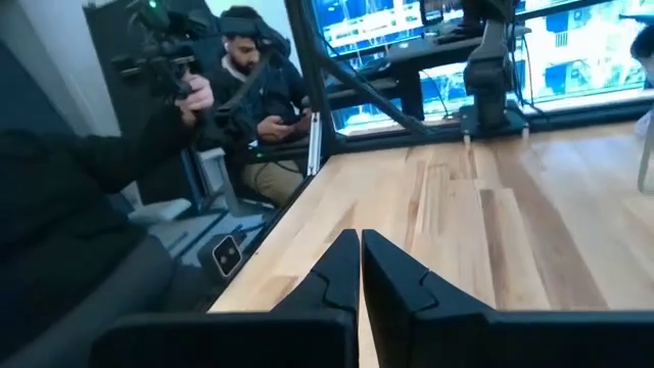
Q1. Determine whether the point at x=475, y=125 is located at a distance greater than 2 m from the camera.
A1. No.

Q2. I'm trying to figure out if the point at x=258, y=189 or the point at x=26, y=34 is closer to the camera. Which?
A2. The point at x=258, y=189 is nearer.

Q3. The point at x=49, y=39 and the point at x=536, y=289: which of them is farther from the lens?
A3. I think the point at x=49, y=39.

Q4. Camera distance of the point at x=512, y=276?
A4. The camera is 0.33 m from the point at x=512, y=276.

